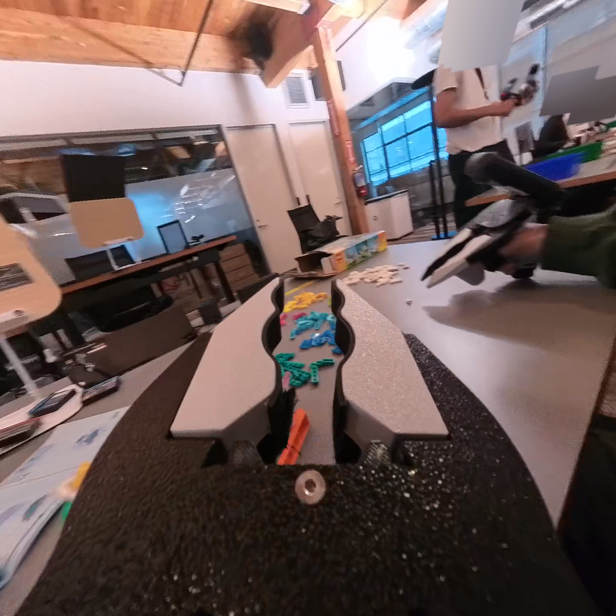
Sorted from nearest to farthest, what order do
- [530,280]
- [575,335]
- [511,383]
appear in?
[511,383], [575,335], [530,280]

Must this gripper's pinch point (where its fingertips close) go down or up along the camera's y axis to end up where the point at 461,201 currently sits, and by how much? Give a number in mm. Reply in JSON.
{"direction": "up", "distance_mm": 760}

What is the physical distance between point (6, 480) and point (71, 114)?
4180mm

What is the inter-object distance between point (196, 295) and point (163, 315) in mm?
3646

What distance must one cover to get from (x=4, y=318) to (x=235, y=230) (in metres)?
4.085

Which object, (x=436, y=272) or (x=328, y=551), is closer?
(x=328, y=551)

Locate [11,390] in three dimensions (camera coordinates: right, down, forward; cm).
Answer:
(-200.4, 55.7, 174.8)

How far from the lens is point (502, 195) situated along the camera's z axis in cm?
147.1

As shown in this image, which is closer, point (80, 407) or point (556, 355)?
point (556, 355)

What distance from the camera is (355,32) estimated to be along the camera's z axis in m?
3.648

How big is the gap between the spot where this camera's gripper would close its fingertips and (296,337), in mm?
292

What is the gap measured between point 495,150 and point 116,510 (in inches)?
94.76

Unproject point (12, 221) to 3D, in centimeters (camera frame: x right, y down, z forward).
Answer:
(-145.7, -42.7, 127.2)

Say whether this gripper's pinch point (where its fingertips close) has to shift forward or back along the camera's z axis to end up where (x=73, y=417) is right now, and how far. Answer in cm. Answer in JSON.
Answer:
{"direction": "forward", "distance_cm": 24.1}

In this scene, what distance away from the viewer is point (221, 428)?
64 mm

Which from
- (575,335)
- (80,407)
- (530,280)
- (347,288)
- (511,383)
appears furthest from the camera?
(80,407)

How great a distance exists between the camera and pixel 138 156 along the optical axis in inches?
131.90

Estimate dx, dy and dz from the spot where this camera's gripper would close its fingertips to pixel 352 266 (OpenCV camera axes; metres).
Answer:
(0.137, -0.112, 0.638)

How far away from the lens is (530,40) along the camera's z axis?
14.598 feet

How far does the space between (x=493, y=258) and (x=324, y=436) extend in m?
0.338

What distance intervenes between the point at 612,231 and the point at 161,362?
69.4 centimetres

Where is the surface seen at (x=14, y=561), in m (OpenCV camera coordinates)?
(-0.219, 0.190, 0.193)

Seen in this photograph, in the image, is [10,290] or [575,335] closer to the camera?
[575,335]

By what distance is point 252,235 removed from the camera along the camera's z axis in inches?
172.64

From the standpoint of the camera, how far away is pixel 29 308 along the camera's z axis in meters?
0.440

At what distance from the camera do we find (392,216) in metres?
4.509

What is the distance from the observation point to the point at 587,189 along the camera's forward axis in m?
1.377
